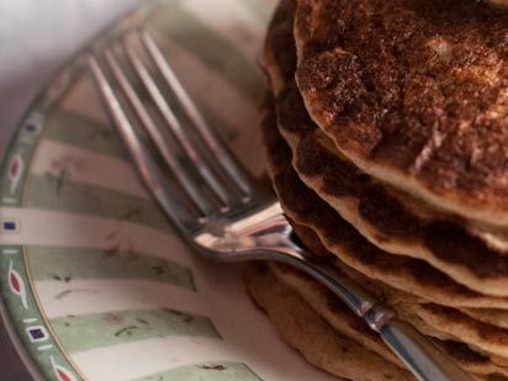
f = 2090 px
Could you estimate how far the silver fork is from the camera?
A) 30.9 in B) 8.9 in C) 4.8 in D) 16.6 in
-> D) 16.6 in
